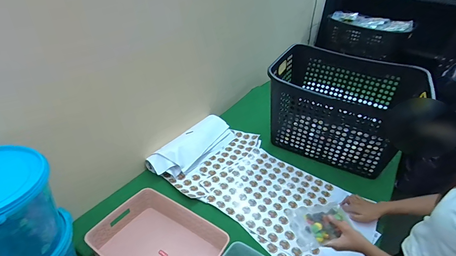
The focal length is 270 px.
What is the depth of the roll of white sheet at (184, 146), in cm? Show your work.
Edge pixels: (155, 173), (227, 124)
True size ≈ 35.5 cm
Size in the image = sqrt((227 - 155)^2 + (173 - 124)^2) = 87 px
Depth = focal length * true size / size in the image = 270 * 35.5 / 87 = 110.2 cm
